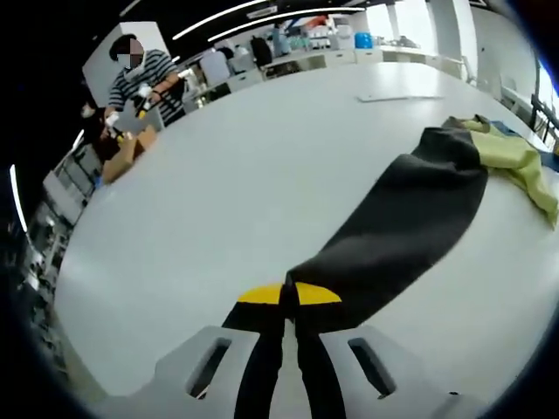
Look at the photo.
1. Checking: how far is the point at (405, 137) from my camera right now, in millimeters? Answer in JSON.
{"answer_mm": 236}
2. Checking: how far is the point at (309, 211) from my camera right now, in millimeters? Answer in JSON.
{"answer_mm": 197}
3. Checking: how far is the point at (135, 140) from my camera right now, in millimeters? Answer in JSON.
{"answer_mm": 595}
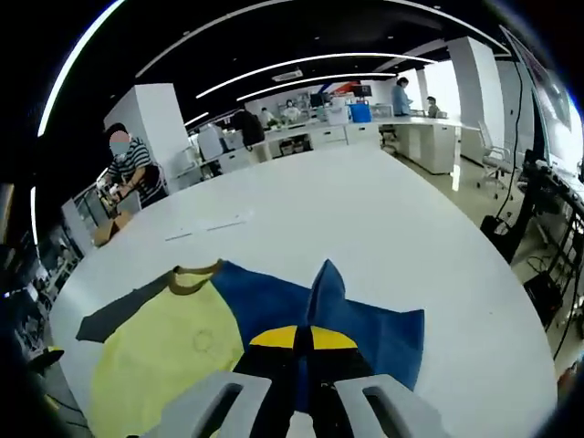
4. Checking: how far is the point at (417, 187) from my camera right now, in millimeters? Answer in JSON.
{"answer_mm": 377}
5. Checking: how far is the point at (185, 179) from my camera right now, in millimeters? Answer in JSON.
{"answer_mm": 2593}
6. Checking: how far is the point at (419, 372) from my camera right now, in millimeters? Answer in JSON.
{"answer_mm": 112}
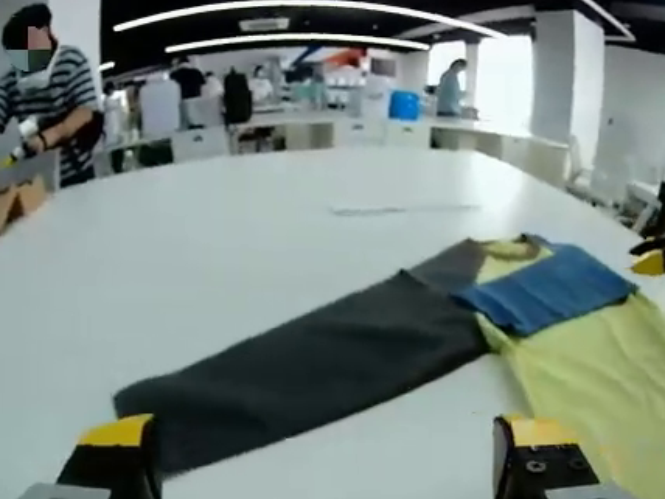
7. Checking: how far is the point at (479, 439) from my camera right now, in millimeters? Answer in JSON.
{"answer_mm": 185}
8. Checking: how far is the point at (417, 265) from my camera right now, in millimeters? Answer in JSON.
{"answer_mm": 398}
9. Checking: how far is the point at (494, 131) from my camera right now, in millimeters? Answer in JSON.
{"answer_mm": 2617}
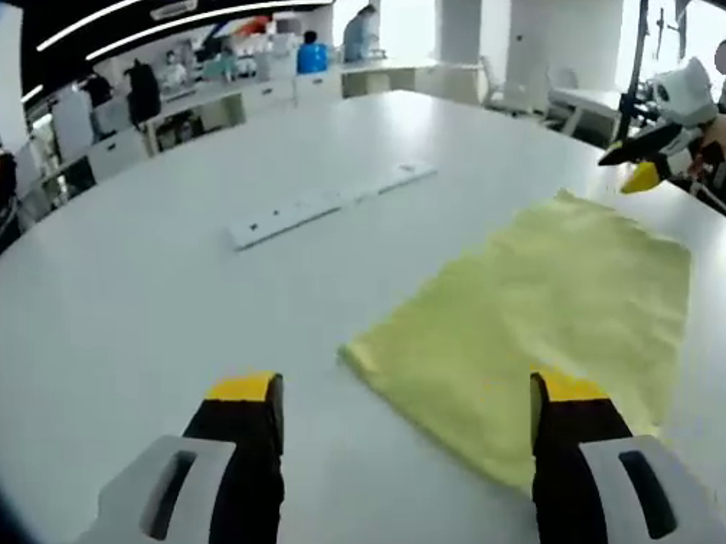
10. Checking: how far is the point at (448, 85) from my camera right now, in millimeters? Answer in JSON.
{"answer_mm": 2564}
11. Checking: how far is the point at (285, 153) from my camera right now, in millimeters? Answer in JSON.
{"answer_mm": 509}
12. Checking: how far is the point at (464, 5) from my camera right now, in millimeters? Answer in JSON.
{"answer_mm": 2544}
